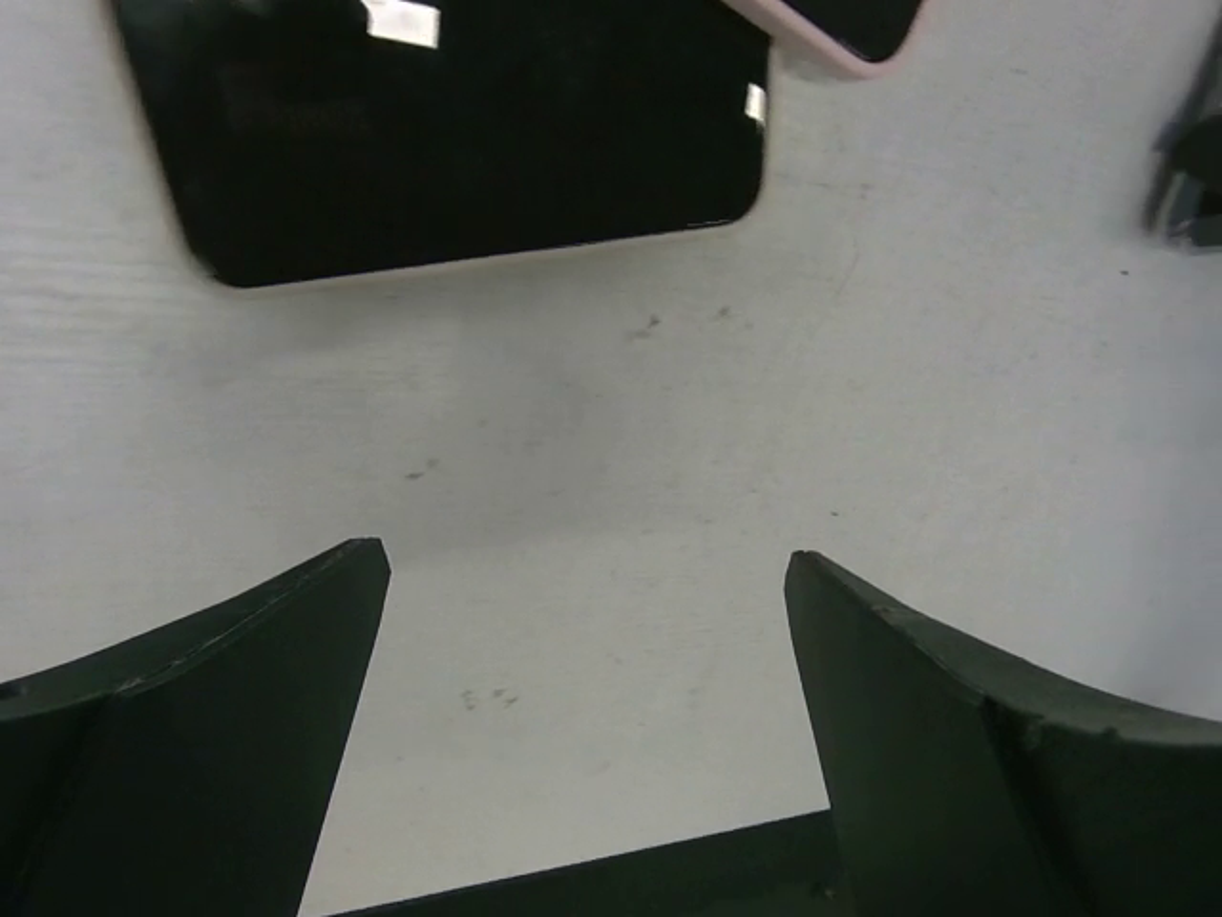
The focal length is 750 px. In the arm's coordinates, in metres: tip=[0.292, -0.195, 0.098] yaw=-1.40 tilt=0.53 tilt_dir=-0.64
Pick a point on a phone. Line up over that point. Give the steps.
Phone: at (340, 138)
Where the gripper would land: (479, 391)
Error right in the picture: about -0.029 m
Error up in the picture: about 0.070 m
Picture right, in the arm's axes = (cos(yaw), sin(yaw)) = (cos(-1.40), sin(-1.40)) = (0.170, -0.985)
Picture up, in the arm's axes = (-sin(yaw), cos(yaw)) = (0.985, 0.170)
Move = error right * picture right + error up * picture up = -0.029 * (0.170, -0.985) + 0.070 * (0.985, 0.170) = (0.064, 0.040) m
Target = tip + move = (0.292, -0.195) + (0.064, 0.040) = (0.356, -0.155) m
Distance to move = sqrt(0.064^2 + 0.040^2) = 0.075 m
Lined up before the move (within 0.02 m)? 0.075 >= 0.02, so no
